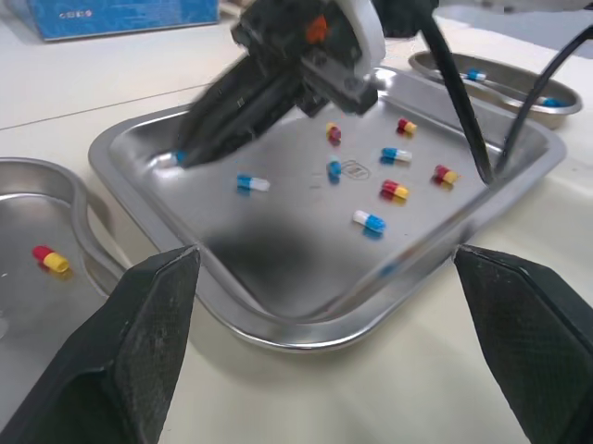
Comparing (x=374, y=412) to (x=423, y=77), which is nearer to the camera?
(x=374, y=412)

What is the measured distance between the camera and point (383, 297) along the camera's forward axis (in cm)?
14.9

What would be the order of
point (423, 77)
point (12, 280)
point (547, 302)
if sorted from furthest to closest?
point (423, 77) > point (12, 280) > point (547, 302)

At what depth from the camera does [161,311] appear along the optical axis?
0.074 meters

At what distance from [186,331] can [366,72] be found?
0.471 feet

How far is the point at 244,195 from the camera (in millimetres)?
232

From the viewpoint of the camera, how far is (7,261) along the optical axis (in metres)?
0.176

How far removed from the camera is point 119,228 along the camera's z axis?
0.655 ft

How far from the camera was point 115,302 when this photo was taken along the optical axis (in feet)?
0.222

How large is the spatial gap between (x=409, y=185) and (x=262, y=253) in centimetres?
12.3

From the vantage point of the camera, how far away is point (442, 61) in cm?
14.2

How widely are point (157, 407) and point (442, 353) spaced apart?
0.130 metres

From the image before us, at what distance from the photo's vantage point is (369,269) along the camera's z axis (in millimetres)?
194

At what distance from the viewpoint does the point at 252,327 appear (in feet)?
0.434

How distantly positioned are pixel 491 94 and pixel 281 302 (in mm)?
300

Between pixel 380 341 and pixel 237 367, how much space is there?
0.063m

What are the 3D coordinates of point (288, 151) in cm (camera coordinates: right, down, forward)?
(-0.7, -5.5, 27.7)

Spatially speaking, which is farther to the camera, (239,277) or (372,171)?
(372,171)

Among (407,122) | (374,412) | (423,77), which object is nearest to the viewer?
(374,412)

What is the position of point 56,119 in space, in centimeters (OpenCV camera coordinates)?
(-19.3, -8.4, 28.7)

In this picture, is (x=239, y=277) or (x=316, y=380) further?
(x=239, y=277)

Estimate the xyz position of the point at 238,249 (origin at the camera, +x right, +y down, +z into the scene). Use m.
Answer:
(-0.032, 0.013, 0.196)

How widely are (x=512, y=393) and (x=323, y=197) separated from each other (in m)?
0.173
